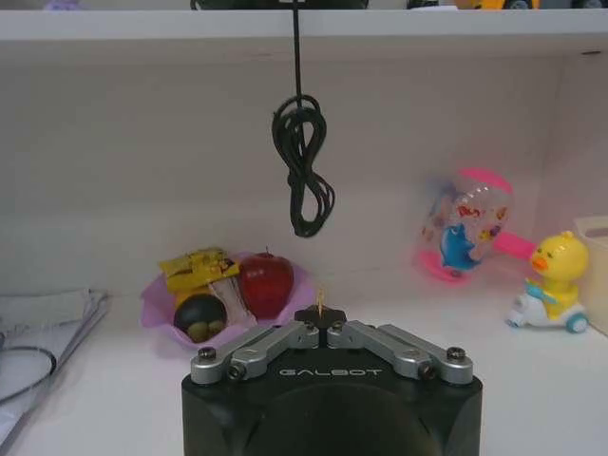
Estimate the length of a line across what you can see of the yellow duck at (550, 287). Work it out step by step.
True size ≈ 11.4 cm
Endpoints: (547, 327), (556, 234)
Size in the image = √((556 − 547)² + (327 − 234)²) = 93 px
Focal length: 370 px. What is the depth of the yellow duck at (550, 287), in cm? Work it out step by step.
Distance = focal length × true size ÷ size in the image = 370 × 11.4 ÷ 93 = 45.4 cm
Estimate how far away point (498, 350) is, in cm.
42.9
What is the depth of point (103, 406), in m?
0.370
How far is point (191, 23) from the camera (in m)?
0.264
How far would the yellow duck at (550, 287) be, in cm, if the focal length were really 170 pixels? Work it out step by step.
Distance = focal length × true size ÷ size in the image = 170 × 11.4 ÷ 93 = 20.8 cm
